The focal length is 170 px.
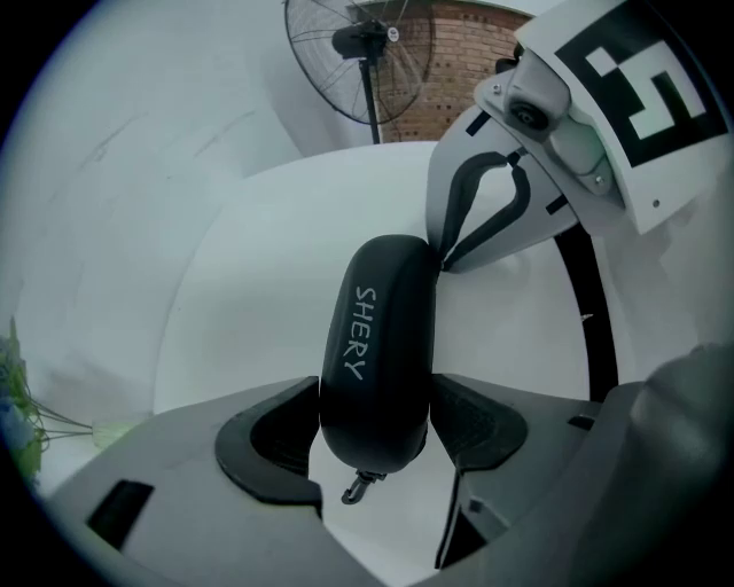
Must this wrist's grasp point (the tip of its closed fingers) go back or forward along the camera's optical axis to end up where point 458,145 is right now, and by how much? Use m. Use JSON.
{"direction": "back", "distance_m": 0.035}

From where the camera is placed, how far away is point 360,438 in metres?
0.083

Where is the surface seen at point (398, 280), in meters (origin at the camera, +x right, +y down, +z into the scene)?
(0.018, -0.008, 0.109)

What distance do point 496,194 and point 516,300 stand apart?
151 millimetres

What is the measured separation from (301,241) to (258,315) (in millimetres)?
106

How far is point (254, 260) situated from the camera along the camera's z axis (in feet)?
0.709

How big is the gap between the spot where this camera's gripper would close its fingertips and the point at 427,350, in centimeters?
3.3

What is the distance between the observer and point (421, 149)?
248mm

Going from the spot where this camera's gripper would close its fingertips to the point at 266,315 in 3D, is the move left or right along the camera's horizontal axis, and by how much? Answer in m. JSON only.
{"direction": "left", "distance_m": 0.125}

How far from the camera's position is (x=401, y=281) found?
10.9cm

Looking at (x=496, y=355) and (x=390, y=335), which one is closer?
(x=390, y=335)

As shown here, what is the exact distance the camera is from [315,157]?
0.308 meters

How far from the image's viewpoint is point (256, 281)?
0.657 ft

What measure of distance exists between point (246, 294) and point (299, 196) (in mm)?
176

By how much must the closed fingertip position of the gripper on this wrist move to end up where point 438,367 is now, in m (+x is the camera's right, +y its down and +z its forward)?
(0.047, 0.007, 0.018)

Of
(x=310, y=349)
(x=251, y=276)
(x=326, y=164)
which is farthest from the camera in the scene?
(x=326, y=164)

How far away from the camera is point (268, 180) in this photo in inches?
12.13

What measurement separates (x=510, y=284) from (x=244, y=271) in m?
0.321

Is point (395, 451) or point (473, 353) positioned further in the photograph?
point (473, 353)

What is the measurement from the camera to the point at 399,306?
105mm

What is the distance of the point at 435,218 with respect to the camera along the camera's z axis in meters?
0.111

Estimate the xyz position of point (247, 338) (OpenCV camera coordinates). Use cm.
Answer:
(-14.0, 5.2, 17.0)

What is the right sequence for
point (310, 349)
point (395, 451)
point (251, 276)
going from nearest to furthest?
1. point (395, 451)
2. point (310, 349)
3. point (251, 276)

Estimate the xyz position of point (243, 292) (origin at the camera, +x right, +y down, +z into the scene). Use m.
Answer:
(-0.165, 0.000, 0.197)

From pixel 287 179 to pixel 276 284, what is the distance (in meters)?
0.244

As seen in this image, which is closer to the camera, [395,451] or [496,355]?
[395,451]

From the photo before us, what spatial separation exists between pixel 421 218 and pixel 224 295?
11.08 inches
